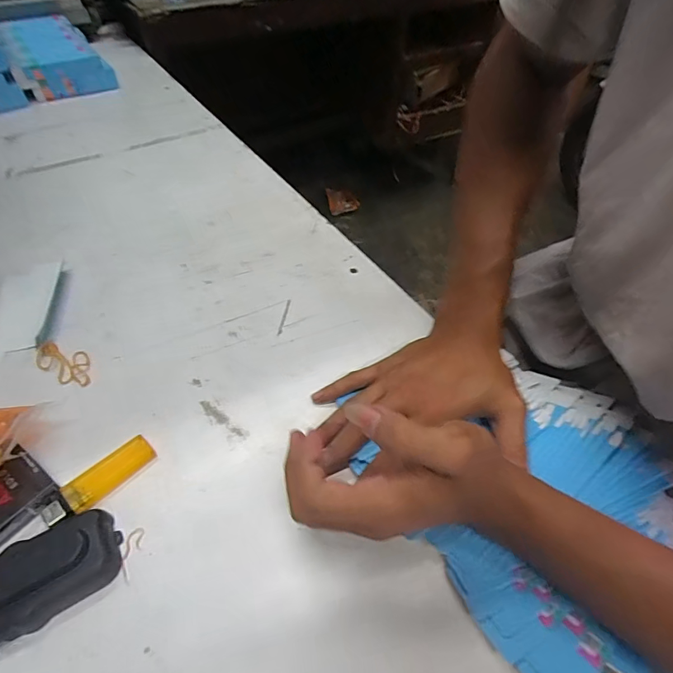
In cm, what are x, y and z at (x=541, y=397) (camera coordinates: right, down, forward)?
(17.0, 5.0, 35.3)

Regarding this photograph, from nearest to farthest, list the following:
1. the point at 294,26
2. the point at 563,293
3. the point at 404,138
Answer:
the point at 563,293 < the point at 294,26 < the point at 404,138

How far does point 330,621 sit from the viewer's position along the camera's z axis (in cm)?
26.9

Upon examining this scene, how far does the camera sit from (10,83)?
738 millimetres

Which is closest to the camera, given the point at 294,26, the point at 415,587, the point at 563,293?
the point at 415,587

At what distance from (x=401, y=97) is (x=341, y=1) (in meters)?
0.498

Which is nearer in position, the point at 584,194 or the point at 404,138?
the point at 584,194

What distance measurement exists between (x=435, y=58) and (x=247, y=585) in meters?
1.629

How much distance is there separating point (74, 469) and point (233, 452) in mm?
121

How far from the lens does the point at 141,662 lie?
0.253 meters

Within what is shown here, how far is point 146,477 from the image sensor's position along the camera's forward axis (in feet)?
1.071

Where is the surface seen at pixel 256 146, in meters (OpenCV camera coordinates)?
(-0.277, -0.663, 1.486)

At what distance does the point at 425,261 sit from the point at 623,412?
1263 mm

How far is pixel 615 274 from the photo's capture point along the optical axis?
28.2cm

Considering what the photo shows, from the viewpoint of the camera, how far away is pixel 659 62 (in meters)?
0.227

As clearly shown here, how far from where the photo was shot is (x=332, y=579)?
0.935ft

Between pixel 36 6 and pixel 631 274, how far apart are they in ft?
3.678

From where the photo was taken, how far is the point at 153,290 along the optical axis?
1.504 ft

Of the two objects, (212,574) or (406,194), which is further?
(406,194)

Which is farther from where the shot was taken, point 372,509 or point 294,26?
point 294,26

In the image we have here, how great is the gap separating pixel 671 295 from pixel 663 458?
148 millimetres

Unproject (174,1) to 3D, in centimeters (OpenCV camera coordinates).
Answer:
(-33.7, -69.6, 88.7)

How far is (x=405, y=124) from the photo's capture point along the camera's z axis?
1392 millimetres
